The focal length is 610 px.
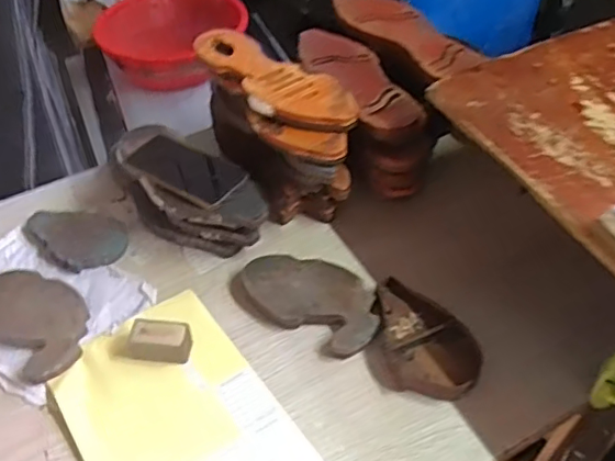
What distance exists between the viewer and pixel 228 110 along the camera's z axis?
90.0 centimetres

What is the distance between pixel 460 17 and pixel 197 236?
51.50 inches

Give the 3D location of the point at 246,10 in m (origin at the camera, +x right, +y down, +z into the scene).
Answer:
(-0.172, -0.619, 1.717)

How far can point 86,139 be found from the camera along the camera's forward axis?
1.49 metres

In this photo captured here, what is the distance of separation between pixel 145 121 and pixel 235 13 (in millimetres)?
427

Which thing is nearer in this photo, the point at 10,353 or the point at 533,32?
the point at 10,353

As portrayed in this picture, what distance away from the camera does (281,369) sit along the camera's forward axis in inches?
27.75

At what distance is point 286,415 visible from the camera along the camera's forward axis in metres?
0.67

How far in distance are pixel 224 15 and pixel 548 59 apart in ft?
3.77

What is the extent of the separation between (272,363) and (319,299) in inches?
3.89

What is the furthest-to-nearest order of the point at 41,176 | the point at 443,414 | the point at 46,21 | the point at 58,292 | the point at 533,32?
the point at 533,32 → the point at 46,21 → the point at 41,176 → the point at 58,292 → the point at 443,414

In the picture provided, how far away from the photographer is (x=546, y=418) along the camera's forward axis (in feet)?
2.61

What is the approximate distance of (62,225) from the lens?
2.764 feet

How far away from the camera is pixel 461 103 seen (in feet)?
2.40

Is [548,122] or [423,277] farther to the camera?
[423,277]

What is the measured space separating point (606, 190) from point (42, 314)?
646 millimetres

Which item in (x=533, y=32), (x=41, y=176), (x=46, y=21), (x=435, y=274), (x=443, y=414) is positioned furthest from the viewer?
(x=533, y=32)

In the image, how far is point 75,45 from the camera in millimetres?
1831

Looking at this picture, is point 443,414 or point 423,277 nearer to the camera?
point 443,414

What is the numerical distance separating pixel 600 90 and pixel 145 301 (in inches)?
23.90

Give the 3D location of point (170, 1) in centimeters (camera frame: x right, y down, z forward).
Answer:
(-40.1, -67.1, 177.7)

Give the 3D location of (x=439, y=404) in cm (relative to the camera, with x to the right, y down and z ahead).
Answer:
(14.4, 19.0, 67.6)

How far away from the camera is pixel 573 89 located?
0.75 metres
